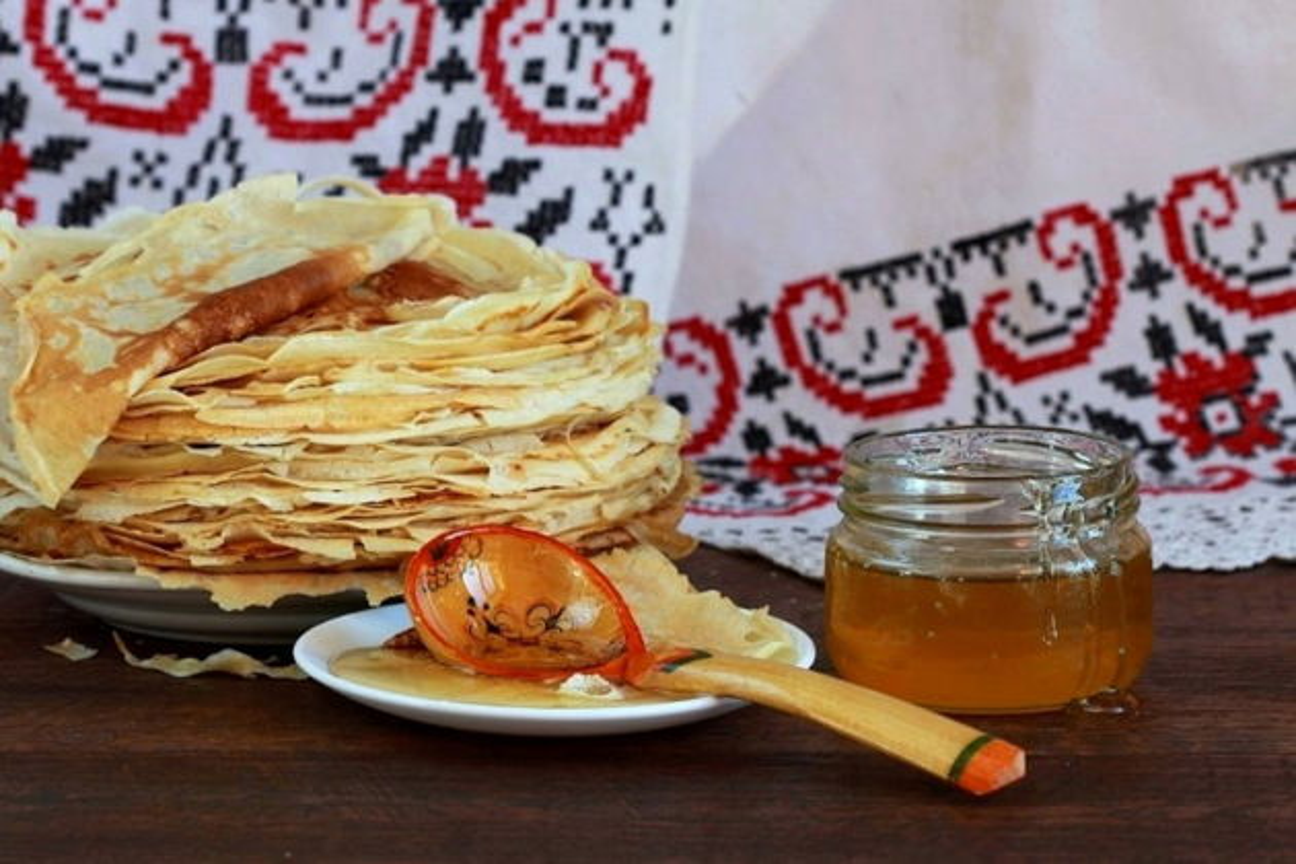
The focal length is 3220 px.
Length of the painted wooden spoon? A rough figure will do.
177 millimetres or so.

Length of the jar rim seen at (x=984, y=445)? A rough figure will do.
82 millimetres or so.

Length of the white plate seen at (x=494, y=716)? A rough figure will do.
131 millimetres or so.

